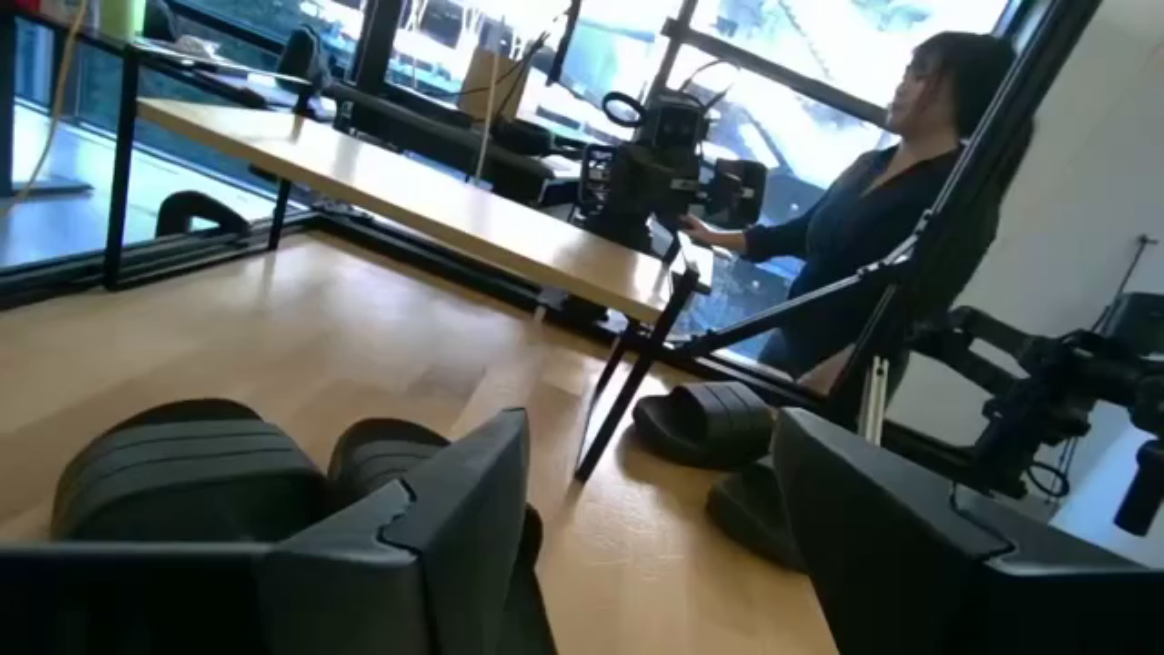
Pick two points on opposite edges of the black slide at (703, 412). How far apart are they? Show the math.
Real size: about 8.3 cm
Edges: (703, 382), (703, 466)
Apparent size = 466 - 382 = 84 px
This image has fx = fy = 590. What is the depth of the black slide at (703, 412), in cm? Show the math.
Depth = focal length * real size / apparent size = 590 * 8.3 / 84 = 58.3 cm
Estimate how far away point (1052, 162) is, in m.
2.919
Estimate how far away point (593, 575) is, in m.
0.355
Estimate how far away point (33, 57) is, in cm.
282.5
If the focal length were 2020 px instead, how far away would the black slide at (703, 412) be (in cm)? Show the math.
Depth = focal length * real size / apparent size = 2020 * 8.3 / 84 = 199.6 cm
